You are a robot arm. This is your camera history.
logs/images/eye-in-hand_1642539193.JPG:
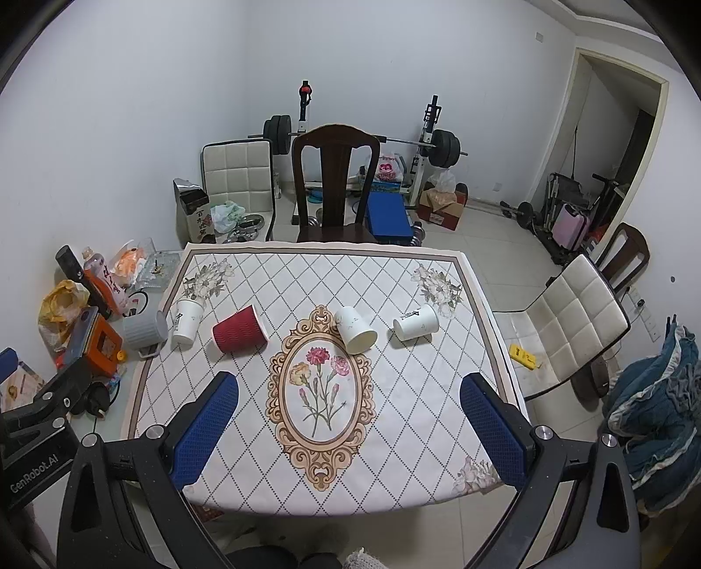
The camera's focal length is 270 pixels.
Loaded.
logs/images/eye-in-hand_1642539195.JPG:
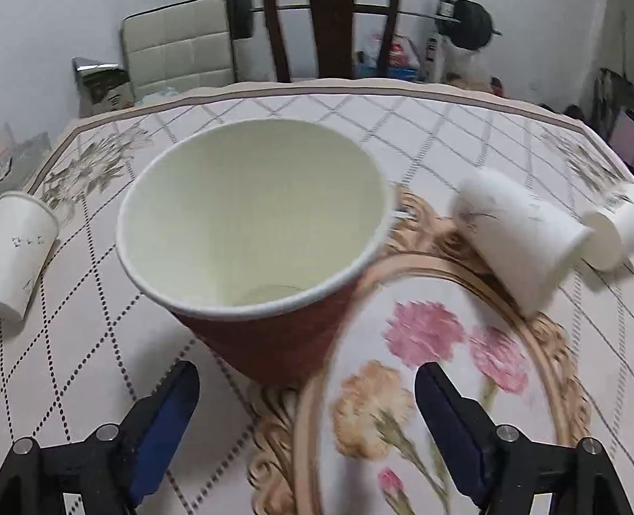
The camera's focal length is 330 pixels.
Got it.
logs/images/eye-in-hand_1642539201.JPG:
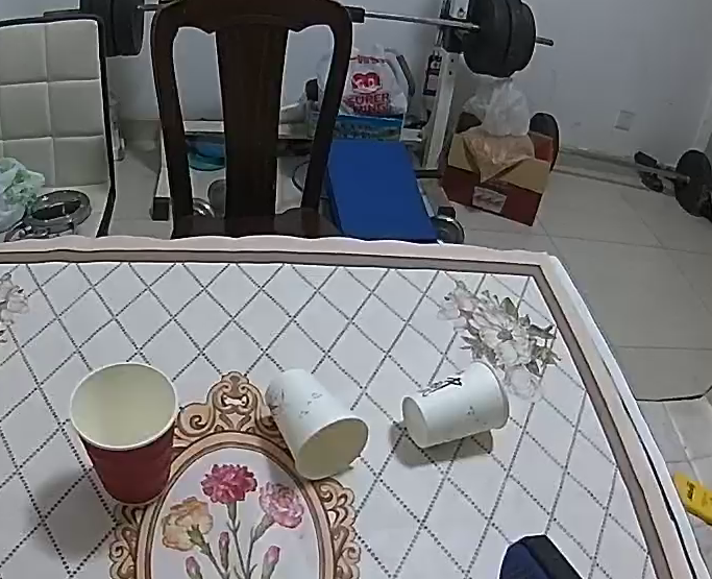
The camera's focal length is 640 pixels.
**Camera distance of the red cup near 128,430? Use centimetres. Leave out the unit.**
48.1

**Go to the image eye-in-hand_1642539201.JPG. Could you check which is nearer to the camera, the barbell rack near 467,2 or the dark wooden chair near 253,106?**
dark wooden chair

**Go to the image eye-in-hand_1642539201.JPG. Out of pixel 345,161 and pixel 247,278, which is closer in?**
pixel 247,278

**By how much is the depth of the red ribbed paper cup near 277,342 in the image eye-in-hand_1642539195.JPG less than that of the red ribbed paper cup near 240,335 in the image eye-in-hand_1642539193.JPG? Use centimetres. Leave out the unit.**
41.9

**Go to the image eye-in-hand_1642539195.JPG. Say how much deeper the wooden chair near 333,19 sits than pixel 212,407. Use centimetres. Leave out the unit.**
64.5

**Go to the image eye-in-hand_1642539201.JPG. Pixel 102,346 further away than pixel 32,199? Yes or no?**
No

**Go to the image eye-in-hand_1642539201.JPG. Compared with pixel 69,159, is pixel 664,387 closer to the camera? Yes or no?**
No

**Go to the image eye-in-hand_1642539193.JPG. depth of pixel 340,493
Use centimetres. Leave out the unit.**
38.7

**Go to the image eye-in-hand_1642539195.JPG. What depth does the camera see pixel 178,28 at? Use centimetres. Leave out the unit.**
84.6

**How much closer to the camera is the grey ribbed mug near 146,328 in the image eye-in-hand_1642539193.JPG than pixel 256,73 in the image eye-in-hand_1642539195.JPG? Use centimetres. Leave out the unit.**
135.2

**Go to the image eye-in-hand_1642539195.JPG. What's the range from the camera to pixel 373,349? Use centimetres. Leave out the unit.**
17.7

